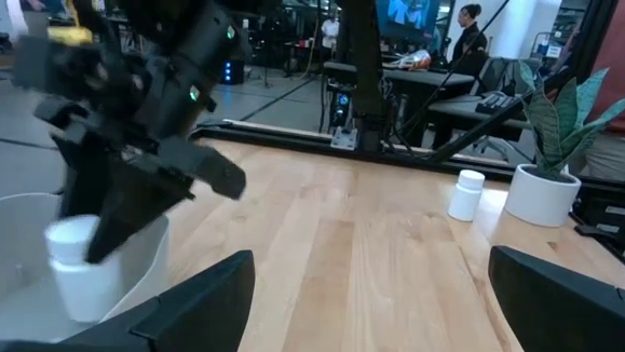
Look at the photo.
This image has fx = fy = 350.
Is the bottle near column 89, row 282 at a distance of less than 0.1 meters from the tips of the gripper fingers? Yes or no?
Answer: No.
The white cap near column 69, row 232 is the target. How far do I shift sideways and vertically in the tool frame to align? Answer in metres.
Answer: Left 0.194 meters / down 0.048 meters.
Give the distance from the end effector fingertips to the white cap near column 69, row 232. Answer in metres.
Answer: Roughly 0.232 meters.
